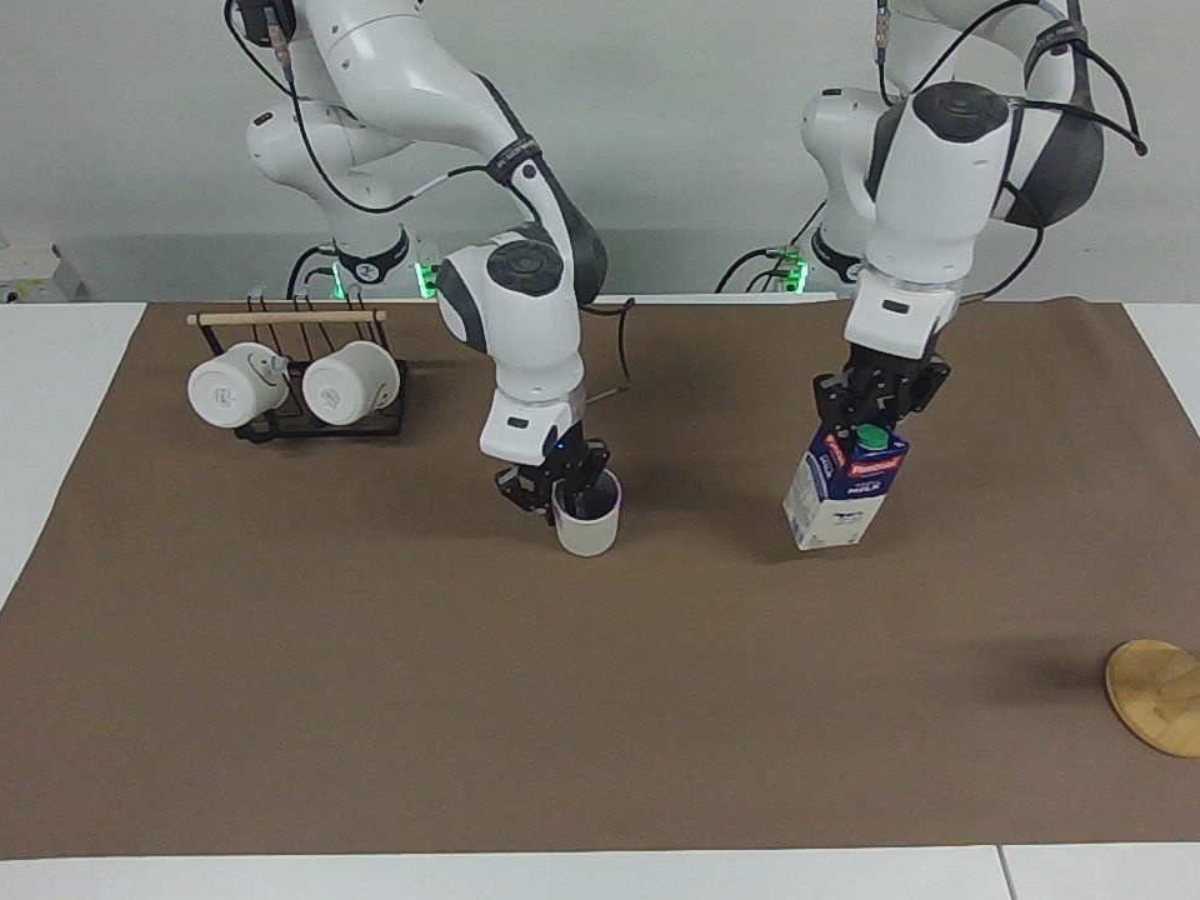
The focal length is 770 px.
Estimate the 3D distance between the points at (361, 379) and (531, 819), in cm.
54.8
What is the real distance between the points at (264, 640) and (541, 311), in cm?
54.3
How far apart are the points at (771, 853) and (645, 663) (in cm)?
23.4
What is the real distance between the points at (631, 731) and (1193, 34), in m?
1.779
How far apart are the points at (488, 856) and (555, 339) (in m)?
0.525
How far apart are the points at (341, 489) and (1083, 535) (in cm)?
98.6
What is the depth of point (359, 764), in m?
0.826
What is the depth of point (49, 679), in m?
0.871
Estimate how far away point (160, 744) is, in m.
0.834
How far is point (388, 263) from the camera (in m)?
1.278
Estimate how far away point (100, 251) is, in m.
1.859
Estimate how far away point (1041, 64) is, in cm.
66.6
